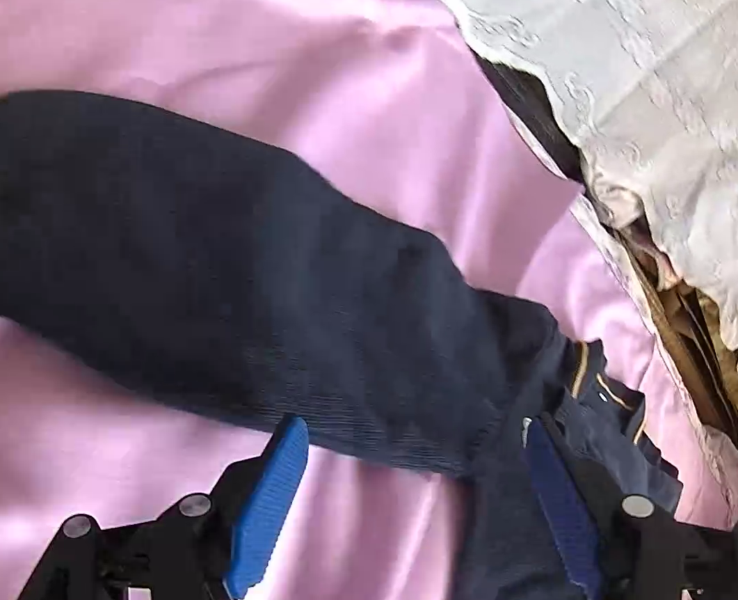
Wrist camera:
- lens-to-point at (389, 574) distance (centimetres): 14.8
- lens-to-point at (285, 402) distance (centimetres): 14.1
- lens-to-point at (348, 496) distance (centimetres): 16.3
- lens-to-point at (707, 427) distance (centimetres): 67.4
- lens-to-point at (116, 153) distance (centimetres): 13.3
- lens-to-point at (359, 317) distance (centimetres): 18.7
